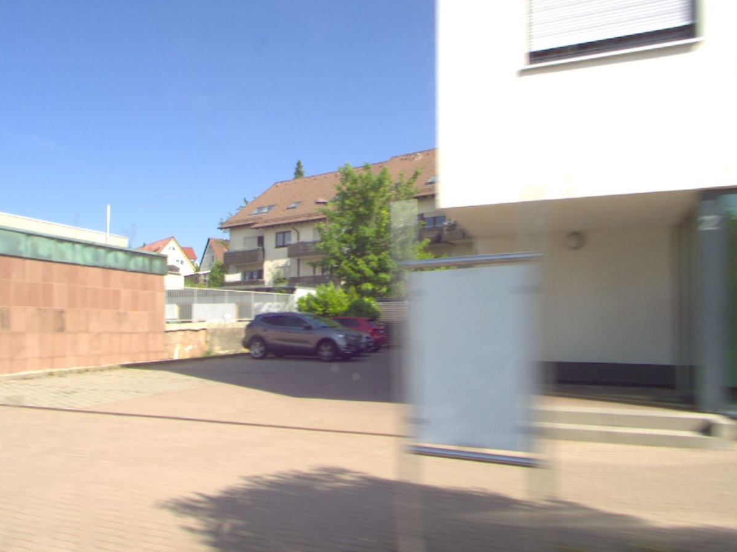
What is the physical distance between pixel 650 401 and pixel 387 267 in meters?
23.6

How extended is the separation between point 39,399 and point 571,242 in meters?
9.34

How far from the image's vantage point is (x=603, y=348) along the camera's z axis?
32.8 feet

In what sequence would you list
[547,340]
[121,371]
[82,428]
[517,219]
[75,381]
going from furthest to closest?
[121,371] > [75,381] > [517,219] > [82,428] > [547,340]

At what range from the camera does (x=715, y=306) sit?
7101 millimetres

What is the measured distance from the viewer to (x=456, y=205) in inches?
318

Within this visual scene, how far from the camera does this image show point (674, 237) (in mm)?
9809

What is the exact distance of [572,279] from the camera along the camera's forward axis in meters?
10.3

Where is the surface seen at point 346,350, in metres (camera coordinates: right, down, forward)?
(-0.76, 2.33, 19.31)

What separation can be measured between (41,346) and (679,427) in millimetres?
13812

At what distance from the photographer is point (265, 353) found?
66.6ft

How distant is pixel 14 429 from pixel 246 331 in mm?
13438

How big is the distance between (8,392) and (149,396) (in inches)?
114

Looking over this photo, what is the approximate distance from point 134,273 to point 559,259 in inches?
497

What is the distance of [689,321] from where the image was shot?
28.5ft

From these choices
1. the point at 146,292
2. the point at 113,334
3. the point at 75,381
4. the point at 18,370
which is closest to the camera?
the point at 75,381

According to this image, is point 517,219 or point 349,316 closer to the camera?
point 517,219

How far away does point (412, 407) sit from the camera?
9.76 metres

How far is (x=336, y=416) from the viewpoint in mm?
8557

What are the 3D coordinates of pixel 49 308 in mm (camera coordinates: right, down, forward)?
(-8155, 793, 14631)

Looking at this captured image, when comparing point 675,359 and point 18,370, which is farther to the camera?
point 18,370

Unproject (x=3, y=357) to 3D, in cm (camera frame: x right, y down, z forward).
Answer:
(-858, 183, 1330)

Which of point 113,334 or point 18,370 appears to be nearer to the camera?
point 18,370
